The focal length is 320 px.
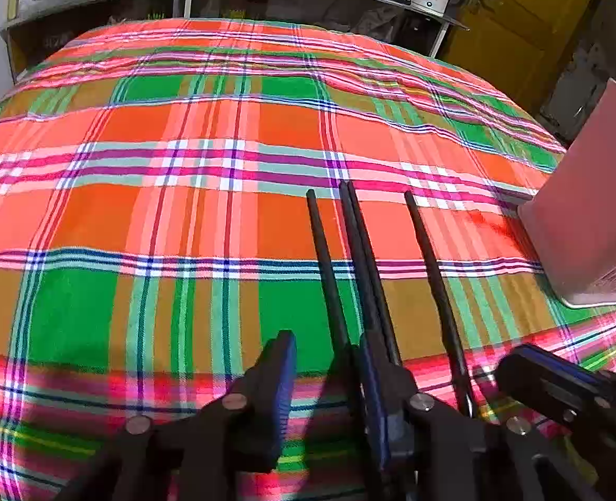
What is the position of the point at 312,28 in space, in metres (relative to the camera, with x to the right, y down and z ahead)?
(0.002, -0.348, 0.419)

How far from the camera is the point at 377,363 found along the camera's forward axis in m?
0.097

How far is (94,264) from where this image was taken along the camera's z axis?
0.404 feet

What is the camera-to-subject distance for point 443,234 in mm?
183

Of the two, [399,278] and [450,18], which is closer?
[399,278]

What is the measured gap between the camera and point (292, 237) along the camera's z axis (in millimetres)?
158

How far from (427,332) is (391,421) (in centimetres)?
7.7

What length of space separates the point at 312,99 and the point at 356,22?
140.7 centimetres

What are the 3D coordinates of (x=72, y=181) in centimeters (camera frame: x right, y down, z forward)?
(-13.5, -4.0, 14.5)

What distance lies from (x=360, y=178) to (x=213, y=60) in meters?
0.193

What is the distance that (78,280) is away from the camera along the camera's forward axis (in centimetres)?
11.7

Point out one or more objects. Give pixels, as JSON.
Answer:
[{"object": "pink holder", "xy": [602, 222]}]

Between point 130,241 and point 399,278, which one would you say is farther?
point 399,278

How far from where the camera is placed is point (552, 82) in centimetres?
220.3

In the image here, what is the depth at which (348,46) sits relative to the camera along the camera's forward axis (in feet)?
1.273

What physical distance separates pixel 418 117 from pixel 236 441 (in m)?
0.282

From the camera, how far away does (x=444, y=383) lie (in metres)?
0.127

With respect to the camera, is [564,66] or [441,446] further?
[564,66]
